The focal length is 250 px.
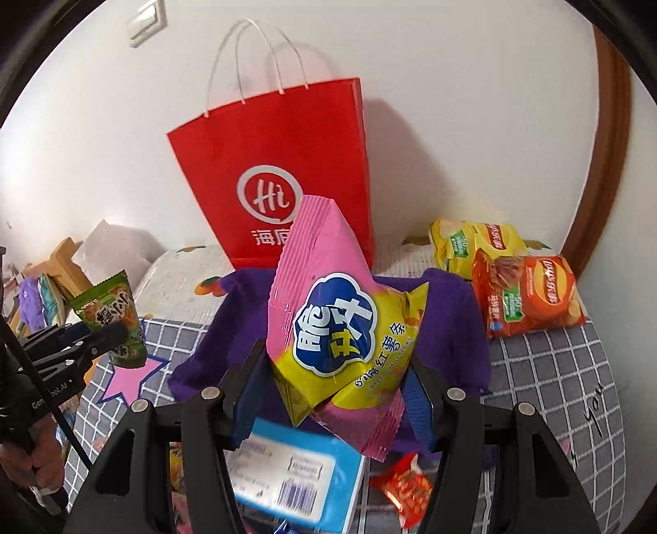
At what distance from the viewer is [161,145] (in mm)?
350

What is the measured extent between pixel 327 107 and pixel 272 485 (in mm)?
342

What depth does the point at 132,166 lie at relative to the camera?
1.243 ft

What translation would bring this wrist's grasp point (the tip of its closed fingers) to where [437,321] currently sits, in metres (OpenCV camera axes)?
(0.127, 0.016, 0.163)

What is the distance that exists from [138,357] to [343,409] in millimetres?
192

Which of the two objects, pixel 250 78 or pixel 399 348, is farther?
pixel 250 78

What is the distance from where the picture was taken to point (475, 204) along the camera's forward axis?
384 mm

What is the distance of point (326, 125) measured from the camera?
22.0 centimetres

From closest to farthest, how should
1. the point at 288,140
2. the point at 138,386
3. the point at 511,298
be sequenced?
the point at 288,140, the point at 511,298, the point at 138,386

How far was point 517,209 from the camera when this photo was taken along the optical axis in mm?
371

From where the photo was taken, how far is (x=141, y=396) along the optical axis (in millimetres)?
268

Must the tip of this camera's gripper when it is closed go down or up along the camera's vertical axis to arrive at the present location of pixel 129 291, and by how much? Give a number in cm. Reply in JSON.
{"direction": "up", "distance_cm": 2.6}

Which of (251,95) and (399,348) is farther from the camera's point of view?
(251,95)

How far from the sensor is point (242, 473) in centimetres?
15.8

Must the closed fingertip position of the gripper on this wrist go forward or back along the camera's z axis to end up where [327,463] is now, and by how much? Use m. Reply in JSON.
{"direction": "forward", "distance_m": 0.031}

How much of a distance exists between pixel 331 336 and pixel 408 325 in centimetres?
3.0

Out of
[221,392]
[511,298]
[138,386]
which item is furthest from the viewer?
[138,386]

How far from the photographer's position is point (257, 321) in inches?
13.71

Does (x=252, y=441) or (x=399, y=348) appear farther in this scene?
(x=252, y=441)

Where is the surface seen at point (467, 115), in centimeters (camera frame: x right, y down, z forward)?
(20.1, -24.7, 28.1)

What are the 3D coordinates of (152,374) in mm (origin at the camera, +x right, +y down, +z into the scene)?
(-279, 146, 296)

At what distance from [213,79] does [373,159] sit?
0.30 metres

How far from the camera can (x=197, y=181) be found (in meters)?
0.28

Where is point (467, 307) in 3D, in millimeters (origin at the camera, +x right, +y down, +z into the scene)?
(160, 33, 271)

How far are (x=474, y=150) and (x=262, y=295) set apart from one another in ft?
1.33

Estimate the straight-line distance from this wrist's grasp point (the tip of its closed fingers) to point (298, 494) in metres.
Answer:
0.14

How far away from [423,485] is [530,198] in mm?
481
